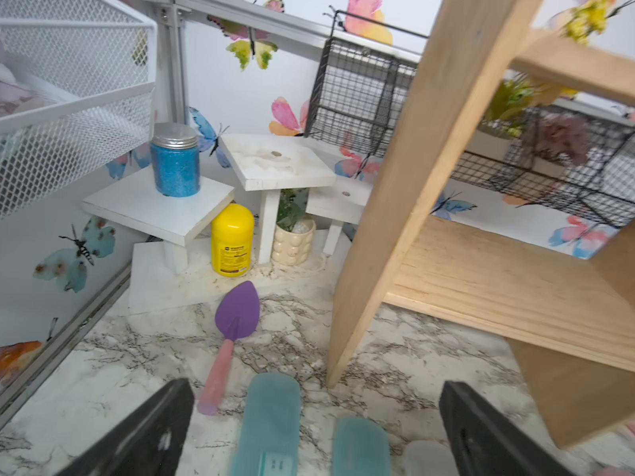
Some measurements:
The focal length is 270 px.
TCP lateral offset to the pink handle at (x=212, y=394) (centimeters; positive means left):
+13.2
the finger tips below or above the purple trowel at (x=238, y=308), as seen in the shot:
below
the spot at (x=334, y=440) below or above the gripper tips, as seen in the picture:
below
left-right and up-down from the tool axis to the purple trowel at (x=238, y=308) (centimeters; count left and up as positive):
(+13.1, -21.5)
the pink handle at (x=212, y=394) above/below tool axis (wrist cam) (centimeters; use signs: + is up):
-23.0
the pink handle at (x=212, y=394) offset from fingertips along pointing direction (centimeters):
16.2
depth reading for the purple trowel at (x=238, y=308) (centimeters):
46.0
